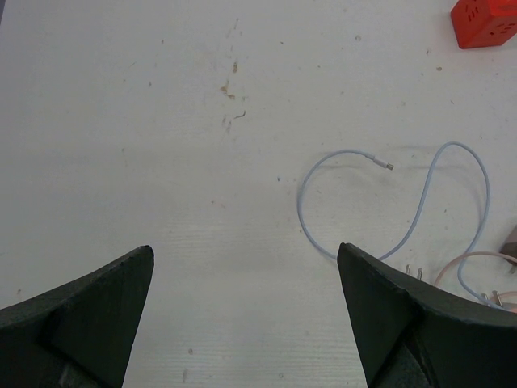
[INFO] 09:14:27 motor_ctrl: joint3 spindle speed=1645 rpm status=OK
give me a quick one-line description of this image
A wrist-camera view of a scuffed white surface with two black gripper fingers at the bottom, a thin bluish-grey cable and other wires on the right, and part of a red block in the top right corner.
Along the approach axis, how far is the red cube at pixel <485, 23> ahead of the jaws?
Approximately 300 millimetres.
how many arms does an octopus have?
Eight
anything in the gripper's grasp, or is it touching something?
Nothing is held between the fingers.
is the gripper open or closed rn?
It's open, with a wide gap between the two black fingers.
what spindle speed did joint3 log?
1645 rpm
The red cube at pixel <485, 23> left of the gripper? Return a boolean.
False
